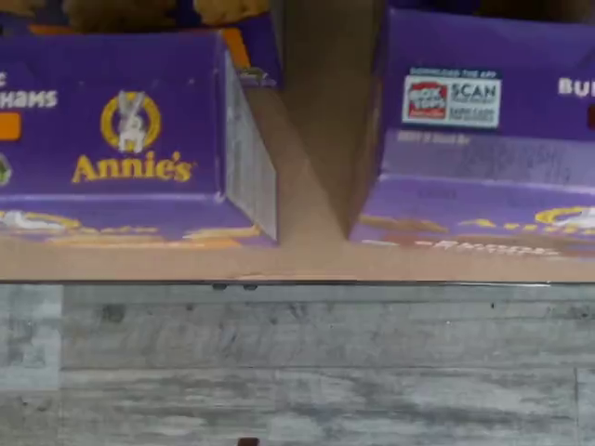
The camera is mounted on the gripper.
Pixel 76,315 lies at roughly 16.4 inches from the camera.
Looking through the camera, pixel 407,127 is about 5.7 inches away.
Measured from the camera, the farther of pixel 106,368 and pixel 354,126 is pixel 106,368.
The distance between the camera and pixel 488,331 comes out to 16.0 inches.
The direct distance between pixel 407,127 and pixel 106,368 works out to 13.4 inches.
The camera sees pixel 239,289 at a depth of 16.3 inches.
The depth at pixel 576,291 is 16.0 inches.
